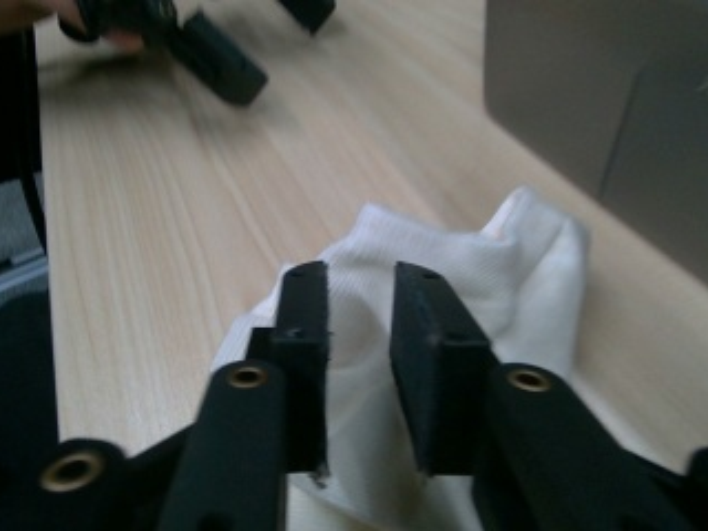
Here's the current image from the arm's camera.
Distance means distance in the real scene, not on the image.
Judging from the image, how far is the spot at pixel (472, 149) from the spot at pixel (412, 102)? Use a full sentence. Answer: Going straight from the spot at pixel (472, 149) to the spot at pixel (412, 102) covers 1.6 inches.
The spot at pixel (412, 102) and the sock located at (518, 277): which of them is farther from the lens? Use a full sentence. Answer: Comparing the sock located at (518, 277) and the spot at pixel (412, 102), the more distant object is the spot at pixel (412, 102).
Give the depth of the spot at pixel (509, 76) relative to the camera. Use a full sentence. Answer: Relative to the camera, the spot at pixel (509, 76) sits at a depth of 6.9 inches.
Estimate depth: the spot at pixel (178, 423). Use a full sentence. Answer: The image puts the spot at pixel (178, 423) at a depth of 5.4 inches.
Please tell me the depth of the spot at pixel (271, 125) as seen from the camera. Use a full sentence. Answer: In camera coordinates, the spot at pixel (271, 125) has a depth of 8.8 inches.
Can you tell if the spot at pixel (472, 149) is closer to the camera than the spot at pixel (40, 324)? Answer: yes
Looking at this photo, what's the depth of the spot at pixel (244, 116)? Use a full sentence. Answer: The camera's distance to the spot at pixel (244, 116) comes out to 9.1 inches.
